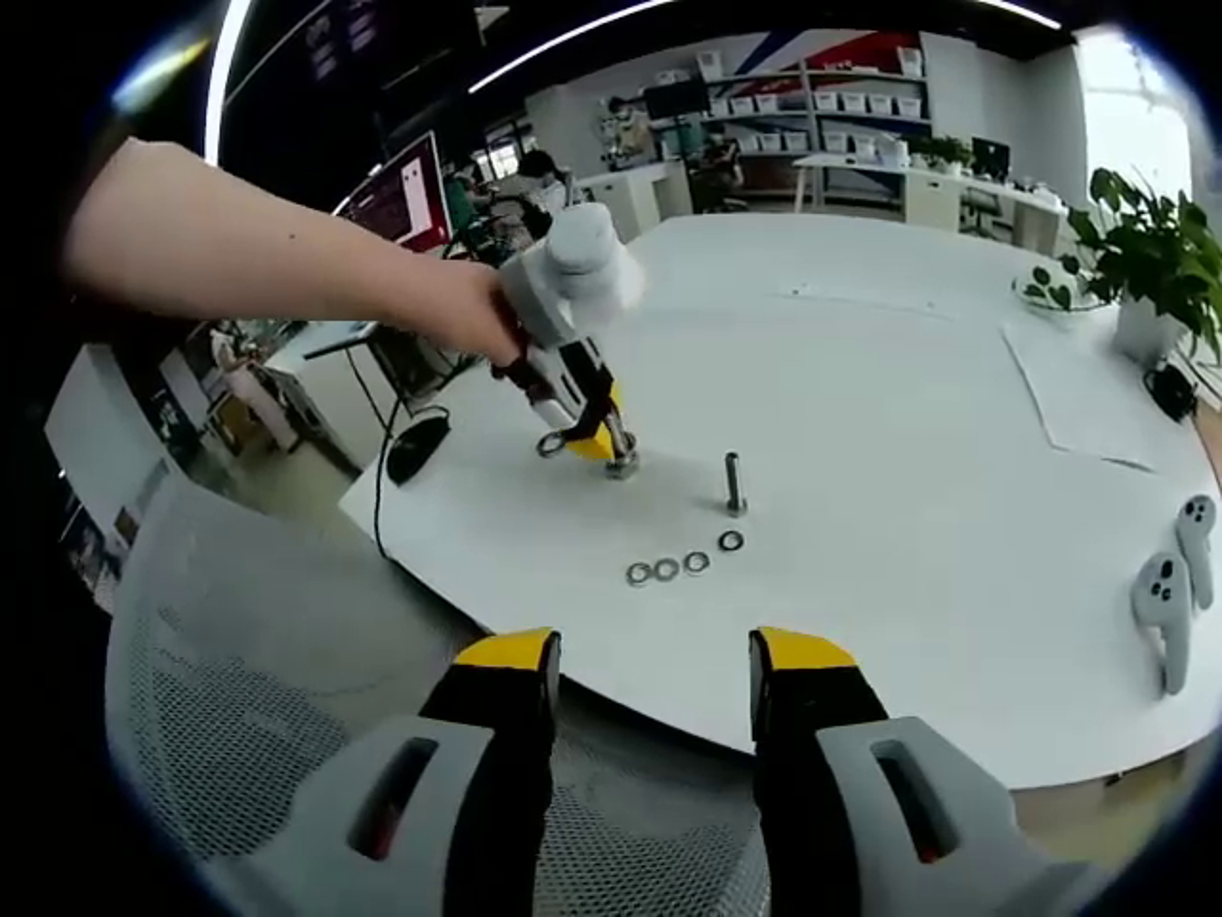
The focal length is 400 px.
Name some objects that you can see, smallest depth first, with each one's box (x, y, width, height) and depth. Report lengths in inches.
1. metal washer: [684, 550, 26, 25]; 11.5 in
2. metal washer: [653, 558, 29, 25]; 11.6 in
3. metal washer: [626, 562, 27, 26]; 11.7 in
4. metal bolt: [726, 451, 22, 67]; 12.1 in
5. black computer mouse: [386, 416, 65, 69]; 18.7 in
6. computer monitor: [338, 132, 115, 120]; 22.8 in

